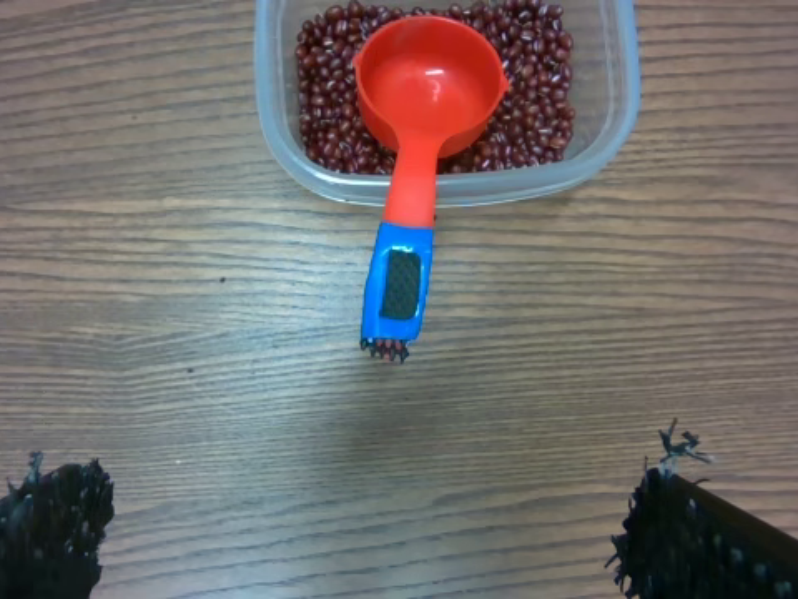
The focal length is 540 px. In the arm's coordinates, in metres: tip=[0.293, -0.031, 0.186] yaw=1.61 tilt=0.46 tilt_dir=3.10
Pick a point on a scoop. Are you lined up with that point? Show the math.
Scoop: at (433, 84)
Spot straight below the gripper: (361, 372)
Offset right in the image: about 0.033 m
Offset up in the image: about 0.142 m
Image right, in the arm's axes = (cos(yaw), sin(yaw)) = (cos(1.61), sin(1.61)) = (-0.039, 0.999)
Image up, in the arm's axes = (-sin(yaw), cos(yaw)) = (-0.999, -0.039)
Move = offset right * image right + offset up * image up = 0.033 * (-0.039, 0.999) + 0.142 * (-0.999, -0.039) = (-0.143, 0.027) m
New position = tip + move = (0.293, -0.031) + (-0.143, 0.027) = (0.150, -0.004) m
Length of the move = sqrt((-0.143)^2 + 0.027^2) = 0.146 m
Lined up (within 0.02 m)? 0.146 >= 0.02, so no
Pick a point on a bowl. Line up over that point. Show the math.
Bowl: at (596, 143)
Spot straight below the gripper: (361, 372)
Offset right in the image: about 0.096 m
Offset up in the image: about 0.103 m
Image right, in the arm's axes = (cos(yaw), sin(yaw)) = (cos(1.61), sin(1.61)) = (-0.039, 0.999)
Image up, in the arm's axes = (-sin(yaw), cos(yaw)) = (-0.999, -0.039)
Move = offset right * image right + offset up * image up = 0.096 * (-0.039, 0.999) + 0.103 * (-0.999, -0.039) = (-0.107, 0.092) m
New position = tip + move = (0.293, -0.031) + (-0.107, 0.092) = (0.186, 0.061) m
Length of the move = sqrt((-0.107)^2 + 0.092^2) = 0.141 m
Lined up before moving (within 0.02 m)? 0.141 >= 0.02, so no
